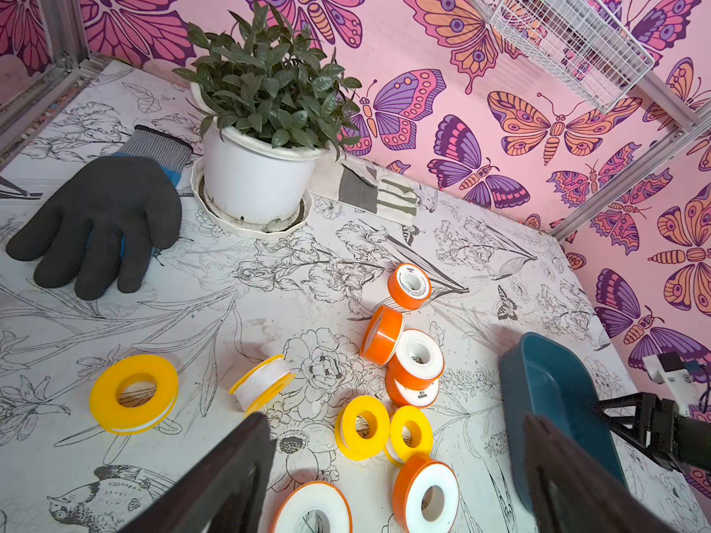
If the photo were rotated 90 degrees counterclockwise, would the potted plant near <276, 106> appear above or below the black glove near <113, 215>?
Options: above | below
above
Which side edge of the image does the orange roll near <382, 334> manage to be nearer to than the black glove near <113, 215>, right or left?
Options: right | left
right
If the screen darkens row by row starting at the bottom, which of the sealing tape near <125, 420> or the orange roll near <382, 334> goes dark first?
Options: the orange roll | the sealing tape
the sealing tape
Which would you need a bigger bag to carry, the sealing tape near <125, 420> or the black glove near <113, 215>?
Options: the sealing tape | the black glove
the black glove
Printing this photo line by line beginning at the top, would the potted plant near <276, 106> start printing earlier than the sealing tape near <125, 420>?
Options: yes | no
yes
